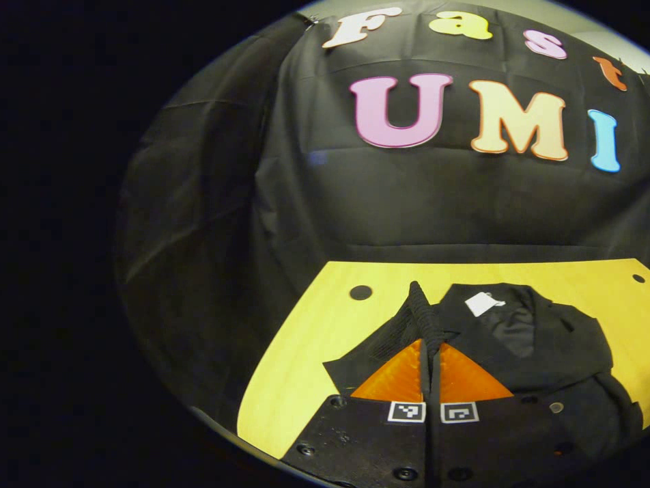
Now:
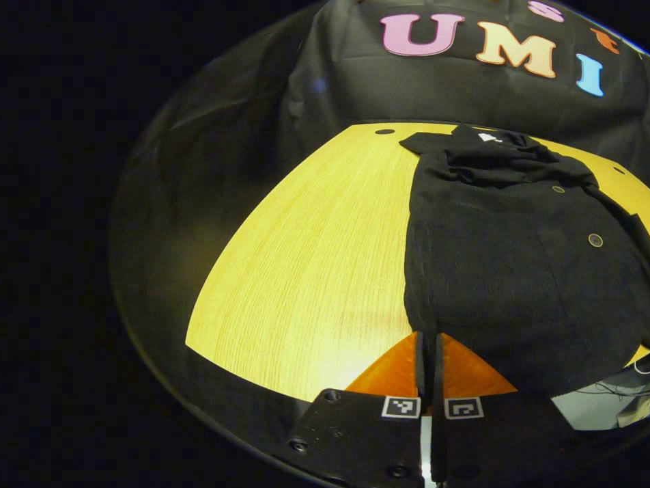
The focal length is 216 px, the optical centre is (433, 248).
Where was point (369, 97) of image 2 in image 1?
[347, 214]
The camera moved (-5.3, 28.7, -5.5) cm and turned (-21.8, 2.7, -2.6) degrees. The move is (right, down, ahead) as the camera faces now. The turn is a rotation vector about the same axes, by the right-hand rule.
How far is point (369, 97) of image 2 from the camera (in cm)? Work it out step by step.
In image 1: (347, 214)
Lens distortion: too large to triangulate
Depth ≈ 62.2 cm
